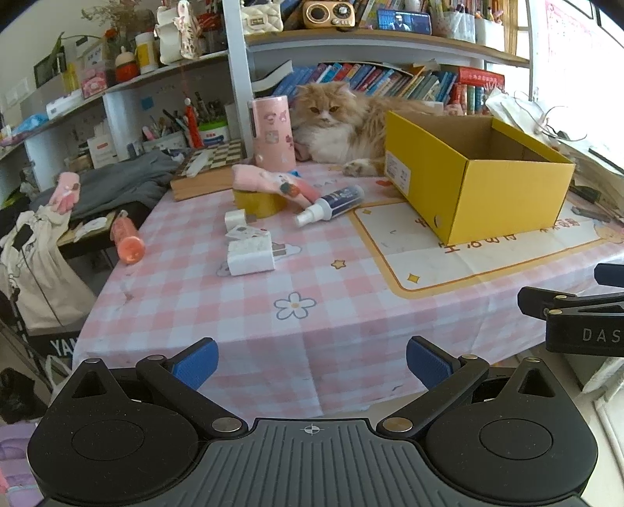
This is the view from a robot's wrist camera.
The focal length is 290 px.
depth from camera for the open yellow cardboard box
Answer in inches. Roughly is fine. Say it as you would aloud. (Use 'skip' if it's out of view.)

eleven inches

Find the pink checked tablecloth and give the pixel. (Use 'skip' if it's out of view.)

(272, 312)

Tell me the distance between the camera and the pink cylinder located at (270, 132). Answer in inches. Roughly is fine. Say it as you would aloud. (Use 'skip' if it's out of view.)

twenty-one inches

